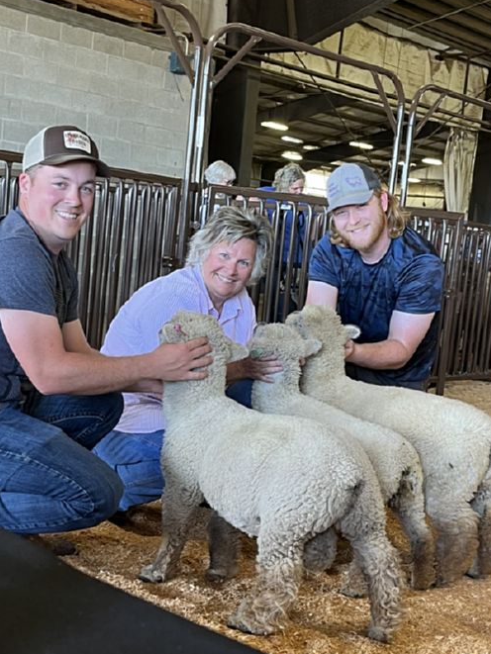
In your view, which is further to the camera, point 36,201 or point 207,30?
point 207,30

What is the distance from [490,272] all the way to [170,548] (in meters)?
5.45

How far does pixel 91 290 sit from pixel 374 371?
1989 millimetres

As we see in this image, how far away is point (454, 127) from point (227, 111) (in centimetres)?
292

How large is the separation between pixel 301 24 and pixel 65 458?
727 centimetres

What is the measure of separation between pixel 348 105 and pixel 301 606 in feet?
37.6

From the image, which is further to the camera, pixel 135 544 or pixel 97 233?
pixel 97 233

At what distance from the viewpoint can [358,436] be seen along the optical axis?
2338mm

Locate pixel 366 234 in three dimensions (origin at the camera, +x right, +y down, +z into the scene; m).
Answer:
(0.46, -0.35, 3.05)

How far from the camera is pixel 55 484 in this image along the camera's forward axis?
2271 mm

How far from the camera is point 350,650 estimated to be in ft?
6.49

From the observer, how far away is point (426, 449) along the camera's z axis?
254 centimetres

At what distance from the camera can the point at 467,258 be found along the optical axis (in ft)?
22.5

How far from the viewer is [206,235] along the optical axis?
2.83 metres

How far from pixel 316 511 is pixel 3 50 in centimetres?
636

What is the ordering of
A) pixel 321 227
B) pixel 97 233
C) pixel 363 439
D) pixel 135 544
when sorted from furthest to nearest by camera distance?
pixel 321 227 → pixel 97 233 → pixel 135 544 → pixel 363 439

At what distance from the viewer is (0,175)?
4196mm

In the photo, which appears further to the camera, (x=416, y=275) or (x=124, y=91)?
(x=124, y=91)

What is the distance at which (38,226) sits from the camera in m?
2.19

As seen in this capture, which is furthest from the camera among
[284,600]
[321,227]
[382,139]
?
[382,139]

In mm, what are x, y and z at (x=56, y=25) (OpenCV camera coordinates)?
(-1724, -2762, 7494)

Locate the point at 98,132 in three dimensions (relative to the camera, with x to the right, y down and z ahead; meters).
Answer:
(-1.42, -1.89, 7.91)

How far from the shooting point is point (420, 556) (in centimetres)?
250
